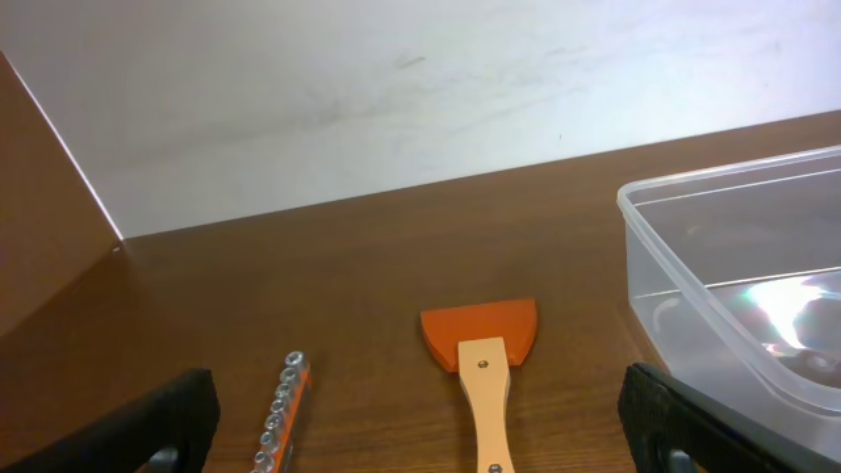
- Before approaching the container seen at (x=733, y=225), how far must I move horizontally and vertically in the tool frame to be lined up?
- Go 22.5 centimeters right and 5.4 centimeters down.
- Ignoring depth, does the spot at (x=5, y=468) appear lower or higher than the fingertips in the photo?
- The spot at (x=5, y=468) is lower in the photo.
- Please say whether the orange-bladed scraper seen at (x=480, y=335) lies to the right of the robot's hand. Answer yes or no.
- yes
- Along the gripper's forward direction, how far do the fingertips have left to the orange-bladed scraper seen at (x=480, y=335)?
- 19.2 centimeters ahead.
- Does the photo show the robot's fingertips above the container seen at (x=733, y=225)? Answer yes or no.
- No.
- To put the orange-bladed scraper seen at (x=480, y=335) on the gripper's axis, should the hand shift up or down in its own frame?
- You'd move down.
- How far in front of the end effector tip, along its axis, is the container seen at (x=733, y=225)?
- 20.7 centimeters or so.
